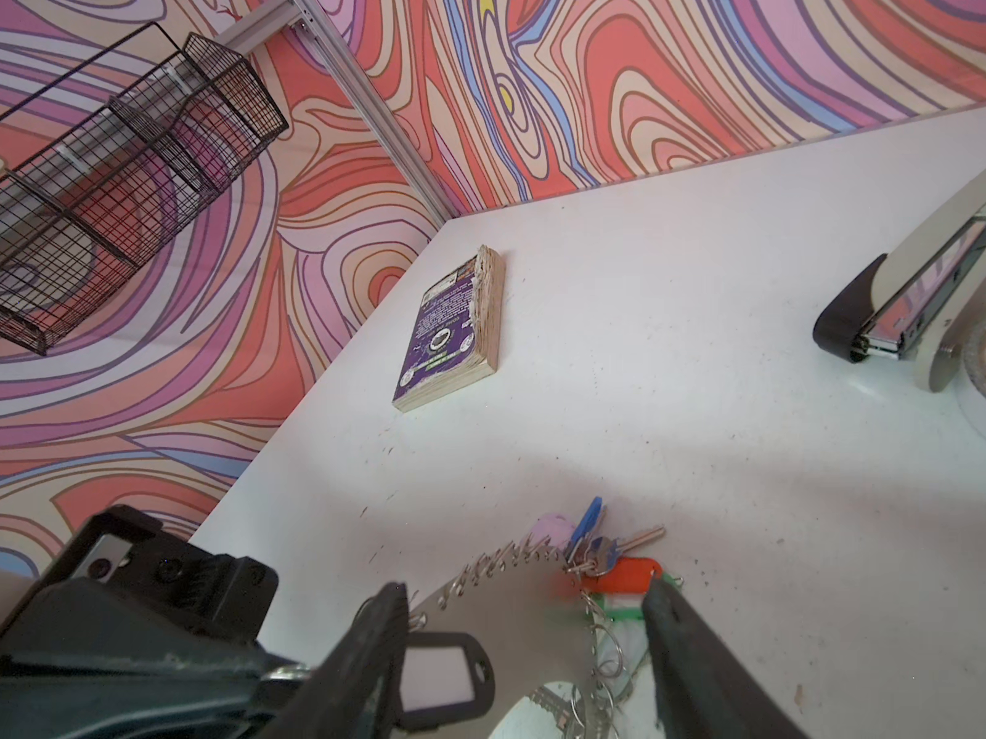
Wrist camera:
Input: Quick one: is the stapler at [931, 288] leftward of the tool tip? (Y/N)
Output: N
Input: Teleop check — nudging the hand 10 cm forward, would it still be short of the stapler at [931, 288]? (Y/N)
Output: Y
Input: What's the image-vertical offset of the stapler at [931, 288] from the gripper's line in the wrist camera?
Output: Jog 2.2 cm up.
